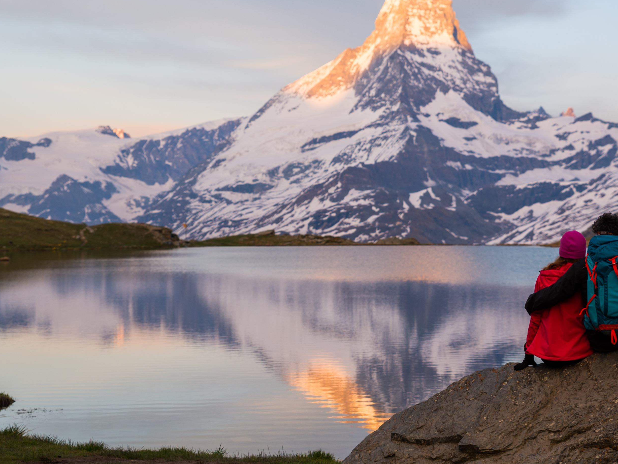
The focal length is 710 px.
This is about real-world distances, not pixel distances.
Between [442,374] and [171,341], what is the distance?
2402 cm

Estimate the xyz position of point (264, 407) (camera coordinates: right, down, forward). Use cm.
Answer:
(-209, 860, 3551)

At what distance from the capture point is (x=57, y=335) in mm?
60661

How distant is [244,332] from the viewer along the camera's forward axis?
206 ft

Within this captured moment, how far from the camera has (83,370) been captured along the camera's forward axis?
45.8 meters

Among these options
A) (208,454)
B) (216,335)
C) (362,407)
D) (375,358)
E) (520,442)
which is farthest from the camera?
(216,335)

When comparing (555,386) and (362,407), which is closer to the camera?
(555,386)

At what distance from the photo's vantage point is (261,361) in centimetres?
4849

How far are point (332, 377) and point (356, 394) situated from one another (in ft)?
16.2

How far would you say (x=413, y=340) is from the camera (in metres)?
57.4

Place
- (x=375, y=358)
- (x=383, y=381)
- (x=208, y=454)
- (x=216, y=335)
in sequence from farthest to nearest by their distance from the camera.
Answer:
1. (x=216, y=335)
2. (x=375, y=358)
3. (x=383, y=381)
4. (x=208, y=454)

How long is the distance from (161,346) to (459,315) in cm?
3184

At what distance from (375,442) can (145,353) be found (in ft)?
114

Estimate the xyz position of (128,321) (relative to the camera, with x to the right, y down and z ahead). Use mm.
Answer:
(-16887, 8443, 69892)

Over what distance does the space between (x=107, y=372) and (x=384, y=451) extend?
29380 millimetres

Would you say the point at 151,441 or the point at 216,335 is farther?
the point at 216,335

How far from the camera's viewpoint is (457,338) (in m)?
57.7

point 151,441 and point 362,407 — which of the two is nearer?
point 151,441

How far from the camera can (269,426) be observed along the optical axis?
1249 inches

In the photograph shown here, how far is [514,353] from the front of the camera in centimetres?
4870

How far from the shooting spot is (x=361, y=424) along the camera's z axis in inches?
1259

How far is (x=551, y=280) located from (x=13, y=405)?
28.6m

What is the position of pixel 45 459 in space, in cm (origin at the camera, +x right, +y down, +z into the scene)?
(-805, 704, 2326)
